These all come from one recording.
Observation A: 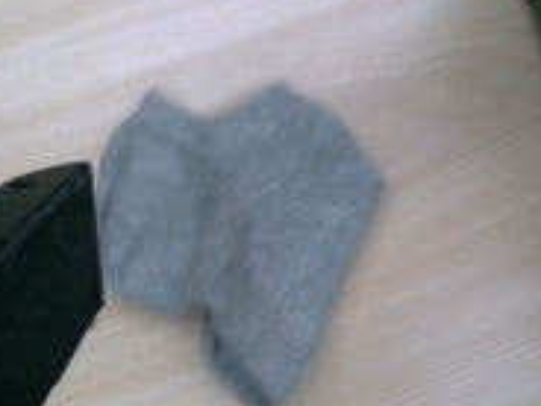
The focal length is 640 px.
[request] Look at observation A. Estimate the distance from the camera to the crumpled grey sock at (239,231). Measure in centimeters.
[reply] 21.3 centimetres
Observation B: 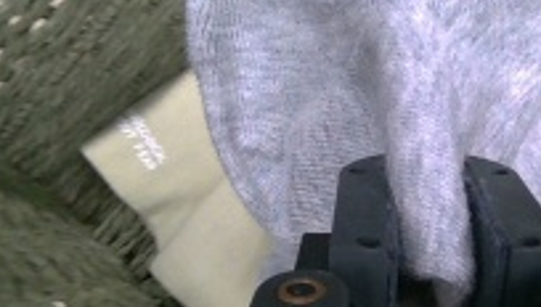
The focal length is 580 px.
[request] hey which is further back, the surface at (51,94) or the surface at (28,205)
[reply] the surface at (51,94)
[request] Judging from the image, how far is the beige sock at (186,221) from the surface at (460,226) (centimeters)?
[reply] 10.9 centimetres
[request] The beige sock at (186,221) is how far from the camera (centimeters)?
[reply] 18.4 centimetres
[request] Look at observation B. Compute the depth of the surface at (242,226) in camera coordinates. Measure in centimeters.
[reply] 17.3 centimetres
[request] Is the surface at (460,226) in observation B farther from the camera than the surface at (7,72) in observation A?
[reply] nope
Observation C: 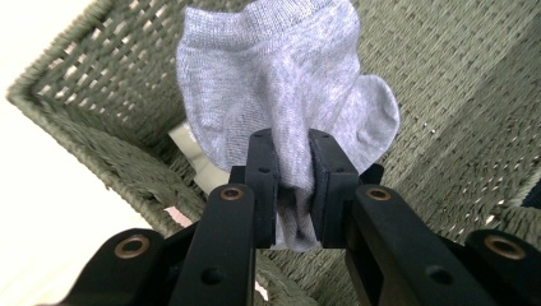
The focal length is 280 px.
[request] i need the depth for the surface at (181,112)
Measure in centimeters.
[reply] 24.9 centimetres
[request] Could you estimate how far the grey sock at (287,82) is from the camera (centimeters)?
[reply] 9.6 centimetres
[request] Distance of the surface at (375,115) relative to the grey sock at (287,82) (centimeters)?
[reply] 13.6 centimetres
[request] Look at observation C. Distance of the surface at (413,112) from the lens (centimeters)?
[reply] 25.4 centimetres
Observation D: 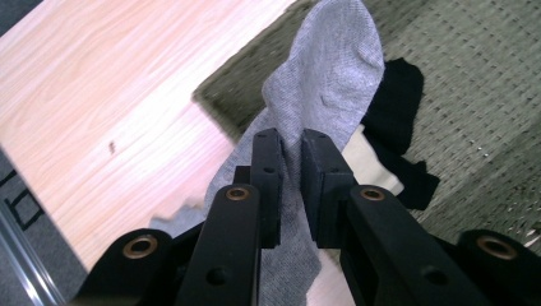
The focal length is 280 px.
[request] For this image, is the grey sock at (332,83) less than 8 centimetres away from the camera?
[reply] nope
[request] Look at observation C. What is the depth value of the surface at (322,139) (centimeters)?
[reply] 10.4 centimetres
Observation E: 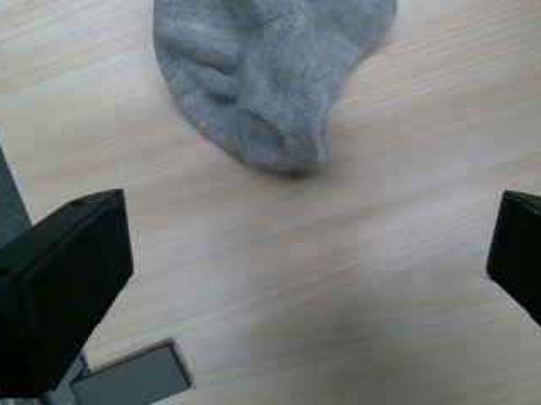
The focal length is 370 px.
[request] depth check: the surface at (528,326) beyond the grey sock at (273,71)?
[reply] yep
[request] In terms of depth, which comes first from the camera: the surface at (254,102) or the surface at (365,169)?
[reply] the surface at (254,102)
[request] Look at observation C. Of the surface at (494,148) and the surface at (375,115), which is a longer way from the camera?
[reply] the surface at (494,148)
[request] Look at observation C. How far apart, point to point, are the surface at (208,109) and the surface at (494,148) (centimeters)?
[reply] 25.7 centimetres
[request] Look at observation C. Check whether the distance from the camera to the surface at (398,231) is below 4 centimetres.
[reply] nope
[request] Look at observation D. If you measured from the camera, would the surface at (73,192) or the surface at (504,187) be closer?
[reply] the surface at (504,187)
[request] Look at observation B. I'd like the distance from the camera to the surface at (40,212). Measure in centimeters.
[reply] 19.6 centimetres
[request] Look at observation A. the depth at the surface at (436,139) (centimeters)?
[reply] 22.1 centimetres
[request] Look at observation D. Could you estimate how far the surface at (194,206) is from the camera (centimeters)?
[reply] 31.8 centimetres
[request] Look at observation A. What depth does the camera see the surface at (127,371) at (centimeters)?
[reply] 22.3 centimetres
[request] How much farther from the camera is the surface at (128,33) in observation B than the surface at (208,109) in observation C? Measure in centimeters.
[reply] 10.3 centimetres
